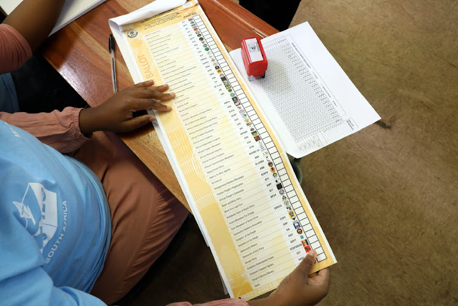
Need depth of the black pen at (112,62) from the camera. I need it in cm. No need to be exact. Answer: Maybe 67 cm.
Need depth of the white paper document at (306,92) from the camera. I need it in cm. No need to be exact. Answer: Maybe 64 cm.
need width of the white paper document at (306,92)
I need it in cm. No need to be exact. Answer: Best guess: 17 cm.
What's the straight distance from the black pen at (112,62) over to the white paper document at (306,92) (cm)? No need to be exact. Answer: Approximately 40 cm.
